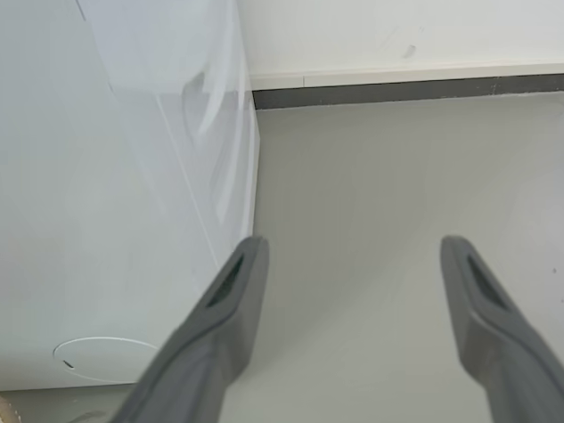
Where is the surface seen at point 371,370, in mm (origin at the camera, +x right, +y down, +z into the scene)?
(106, 192, 514)

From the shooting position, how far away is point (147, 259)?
0.353 meters

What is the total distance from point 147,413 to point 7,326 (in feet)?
1.376

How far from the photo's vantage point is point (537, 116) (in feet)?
2.682

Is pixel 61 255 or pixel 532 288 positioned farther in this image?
pixel 532 288

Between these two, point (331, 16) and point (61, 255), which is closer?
point (61, 255)

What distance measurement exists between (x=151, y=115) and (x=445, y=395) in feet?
1.389

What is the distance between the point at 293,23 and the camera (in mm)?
819

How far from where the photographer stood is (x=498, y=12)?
76.8 cm

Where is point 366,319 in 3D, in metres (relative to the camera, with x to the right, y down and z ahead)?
(0.111, 0.141, 0.564)

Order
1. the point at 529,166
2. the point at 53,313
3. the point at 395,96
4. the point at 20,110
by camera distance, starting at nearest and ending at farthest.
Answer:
the point at 20,110 < the point at 53,313 < the point at 529,166 < the point at 395,96

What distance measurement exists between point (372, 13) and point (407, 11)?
0.064 meters

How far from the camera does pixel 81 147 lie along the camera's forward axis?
0.904 ft

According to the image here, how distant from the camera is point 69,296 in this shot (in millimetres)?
386

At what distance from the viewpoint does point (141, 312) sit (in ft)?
1.330

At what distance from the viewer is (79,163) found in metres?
0.284

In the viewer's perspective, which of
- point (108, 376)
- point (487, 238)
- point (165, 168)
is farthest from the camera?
point (487, 238)

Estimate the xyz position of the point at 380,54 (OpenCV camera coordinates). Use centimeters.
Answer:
(19.2, -30.7, 84.4)

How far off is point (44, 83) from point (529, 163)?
73.7 cm

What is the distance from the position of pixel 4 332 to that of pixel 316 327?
32.8 cm

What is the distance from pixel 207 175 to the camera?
17.06 inches

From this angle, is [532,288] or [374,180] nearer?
[532,288]

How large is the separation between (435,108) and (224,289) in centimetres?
87.6
